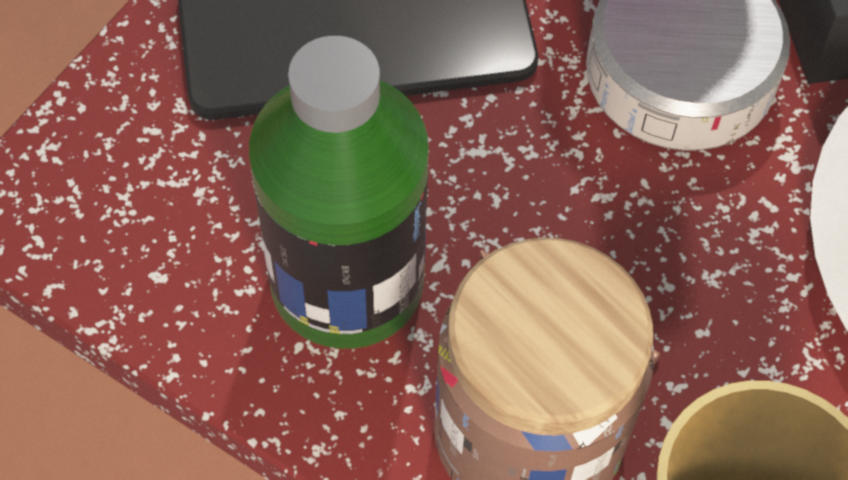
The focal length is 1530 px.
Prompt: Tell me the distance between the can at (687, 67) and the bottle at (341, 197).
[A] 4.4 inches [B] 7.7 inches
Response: [B]

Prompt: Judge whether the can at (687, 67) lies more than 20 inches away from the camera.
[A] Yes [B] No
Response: [A]

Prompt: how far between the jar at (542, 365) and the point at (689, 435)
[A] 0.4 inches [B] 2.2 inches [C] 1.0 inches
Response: [B]

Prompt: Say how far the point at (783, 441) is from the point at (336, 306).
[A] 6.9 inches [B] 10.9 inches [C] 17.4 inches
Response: [A]

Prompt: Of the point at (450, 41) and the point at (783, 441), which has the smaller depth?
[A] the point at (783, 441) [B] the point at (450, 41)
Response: [A]

